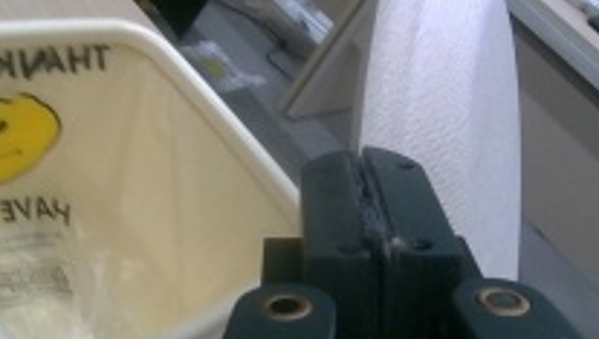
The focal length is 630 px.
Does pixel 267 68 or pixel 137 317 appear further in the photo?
pixel 267 68

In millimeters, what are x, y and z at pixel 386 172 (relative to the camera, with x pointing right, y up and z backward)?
(14, 0, -101)

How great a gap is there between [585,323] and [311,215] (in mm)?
2042

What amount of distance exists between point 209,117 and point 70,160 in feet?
0.307

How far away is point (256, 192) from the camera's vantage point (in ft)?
0.975

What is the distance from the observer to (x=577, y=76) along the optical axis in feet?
4.538

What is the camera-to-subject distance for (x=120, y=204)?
1.149 ft

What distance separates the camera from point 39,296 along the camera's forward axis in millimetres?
344

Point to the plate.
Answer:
[438, 99]

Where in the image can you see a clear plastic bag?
(18, 186)

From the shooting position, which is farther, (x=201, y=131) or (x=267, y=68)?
(x=267, y=68)

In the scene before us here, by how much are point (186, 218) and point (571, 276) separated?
6.547 feet

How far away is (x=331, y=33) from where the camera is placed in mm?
1687

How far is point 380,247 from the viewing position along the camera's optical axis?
83mm

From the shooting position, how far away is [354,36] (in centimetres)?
168.6

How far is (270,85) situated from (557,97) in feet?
2.732

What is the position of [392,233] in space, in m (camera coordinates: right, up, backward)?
(0.012, -0.008, -0.083)

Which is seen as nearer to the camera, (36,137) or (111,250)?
(36,137)

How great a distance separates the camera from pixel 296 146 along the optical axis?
5.739ft
